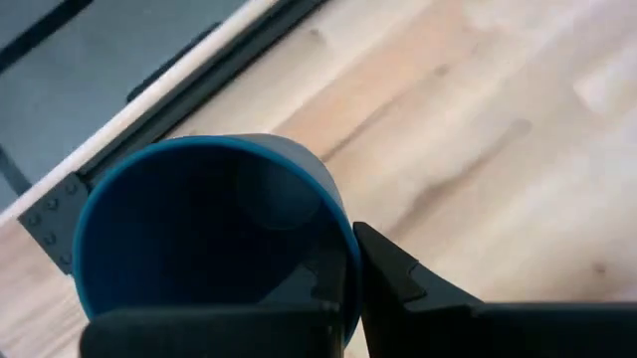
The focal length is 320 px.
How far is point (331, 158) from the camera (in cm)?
27.3
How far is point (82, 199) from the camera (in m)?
0.26
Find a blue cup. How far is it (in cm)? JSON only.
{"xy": [209, 213], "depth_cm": 15.5}
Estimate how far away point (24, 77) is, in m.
1.24
